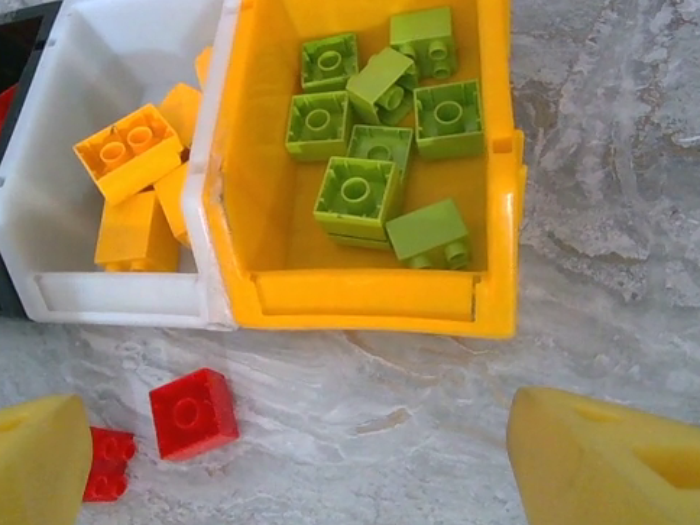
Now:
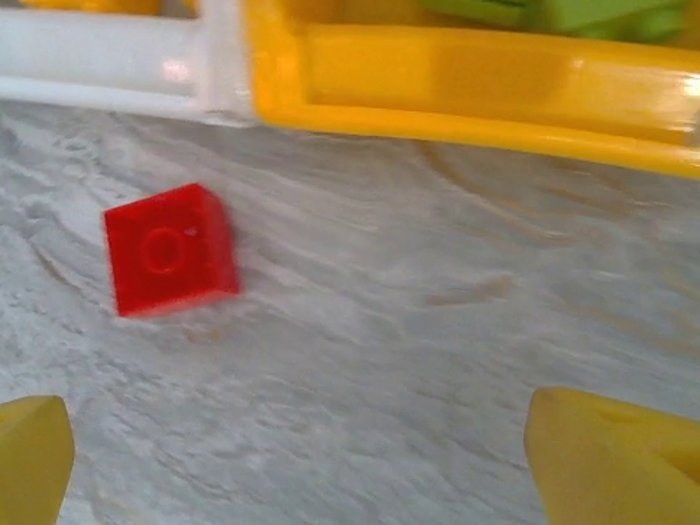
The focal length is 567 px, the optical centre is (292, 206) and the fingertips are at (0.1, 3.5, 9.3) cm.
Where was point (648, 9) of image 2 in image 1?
[445, 243]
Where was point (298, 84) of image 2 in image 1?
[256, 305]
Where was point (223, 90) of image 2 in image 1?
[215, 311]
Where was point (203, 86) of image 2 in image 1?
[203, 309]
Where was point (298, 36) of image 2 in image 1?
[252, 280]
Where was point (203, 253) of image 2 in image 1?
[212, 412]
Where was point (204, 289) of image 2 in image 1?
[213, 436]
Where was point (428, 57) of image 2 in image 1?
[324, 285]
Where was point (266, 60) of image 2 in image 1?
[237, 294]
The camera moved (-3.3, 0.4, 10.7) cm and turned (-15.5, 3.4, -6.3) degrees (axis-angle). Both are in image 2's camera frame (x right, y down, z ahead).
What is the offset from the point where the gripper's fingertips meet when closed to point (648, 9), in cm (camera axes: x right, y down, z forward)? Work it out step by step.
Same point in image 1: (445, 243)
Lens distortion: small
Corrected for the turn = (445, 243) rotated by (15.5, -3.4, 6.3) degrees = (415, 104)
Parallax in x = 415 - 648 = -233 px
Pixels from centre = 415 - 292 = 123 px
Depth = (focal length * move right - pixels from centre * move ahead) / parallax = (567 * (-3.3) - 123 * 10.7) / (-233) = (-1871.1 - 1316.1) / (-233) = -3187.2 / (-233) = 13.7 cm
Right of the camera = (x - centre x) * depth / focal length = (648 - 292) * 13.7 / 567 = 8.6 cm
Down from the camera = (y - centre y) * depth / focal length = (9 - 206) * 13.7 / 567 = -4.8 cm
From the fingertips = (right, down, depth) - fingertips = (8.6, -4.8, 13.7) - (0.1, 3.5, 9.3) = (8.5, -8.3, 4.4) cm
Between the fingers? no
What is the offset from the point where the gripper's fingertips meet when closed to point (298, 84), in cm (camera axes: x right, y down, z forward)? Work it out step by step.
Same point in image 1: (256, 305)
Lens distortion: small
Corrected for the turn = (256, 305) rotated by (15.5, -3.4, 6.3) degrees = (220, 144)
Parallax in x = 220 - 298 = -78 px
Pixels from centre = 220 - 292 = -72 px
Depth = (focal length * move right - pixels from centre * move ahead) / parallax = (567 * (-3.3) - (-72) * 10.7) / (-78) = (-1871.1 - (-770.4)) / (-78) = -1100.7 / (-78) = 14.1 cm
Right of the camera = (x - centre x) * depth / focal length = (298 - 292) * 14.1 / 567 = 0.1 cm
Down from the camera = (y - centre y) * depth / focal length = (84 - 206) * 14.1 / 567 = -3.0 cm
From the fingertips = (right, down, depth) - fingertips = (0.1, -3.0, 14.1) - (0.1, 3.5, 9.3) = (0.0, -6.5, 4.8) cm
Between the fingers? no
